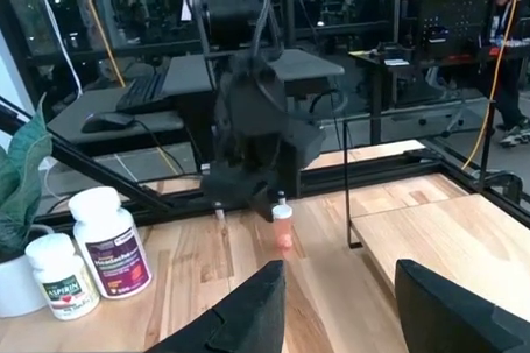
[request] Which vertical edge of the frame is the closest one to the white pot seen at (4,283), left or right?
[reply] left
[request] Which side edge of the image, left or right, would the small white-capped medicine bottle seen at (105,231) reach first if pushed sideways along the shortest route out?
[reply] left
